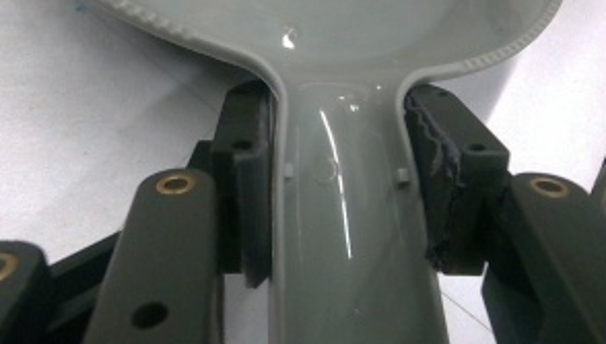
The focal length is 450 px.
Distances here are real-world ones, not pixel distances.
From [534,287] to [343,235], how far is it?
0.032 meters

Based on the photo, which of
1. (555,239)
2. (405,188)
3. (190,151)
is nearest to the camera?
(555,239)

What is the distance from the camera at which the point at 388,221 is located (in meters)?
0.084

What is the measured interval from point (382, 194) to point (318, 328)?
0.092 ft

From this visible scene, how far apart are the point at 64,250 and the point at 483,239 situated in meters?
0.090

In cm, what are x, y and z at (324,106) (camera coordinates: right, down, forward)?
(0.5, -1.4, 9.5)

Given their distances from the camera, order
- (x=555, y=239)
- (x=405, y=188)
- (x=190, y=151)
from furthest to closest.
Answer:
(x=190, y=151) > (x=405, y=188) > (x=555, y=239)

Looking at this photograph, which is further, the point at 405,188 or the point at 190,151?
the point at 190,151

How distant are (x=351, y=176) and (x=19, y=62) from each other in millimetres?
91

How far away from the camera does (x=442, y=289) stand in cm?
12.6

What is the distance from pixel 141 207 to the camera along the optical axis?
68 millimetres

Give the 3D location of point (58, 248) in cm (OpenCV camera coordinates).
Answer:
(-5.6, 1.7, 10.3)

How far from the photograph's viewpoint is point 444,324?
3.04 inches

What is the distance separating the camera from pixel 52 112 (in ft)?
0.369

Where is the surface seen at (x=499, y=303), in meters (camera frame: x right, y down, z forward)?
(0.034, 0.023, 0.077)

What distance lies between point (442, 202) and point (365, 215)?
1.4 centimetres

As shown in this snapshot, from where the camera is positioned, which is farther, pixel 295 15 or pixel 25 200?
pixel 295 15

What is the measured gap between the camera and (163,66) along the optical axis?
0.409 ft

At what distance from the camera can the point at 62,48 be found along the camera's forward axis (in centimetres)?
11.8

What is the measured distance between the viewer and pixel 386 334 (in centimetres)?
7.5

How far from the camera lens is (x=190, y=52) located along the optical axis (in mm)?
123

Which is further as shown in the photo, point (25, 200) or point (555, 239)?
point (25, 200)
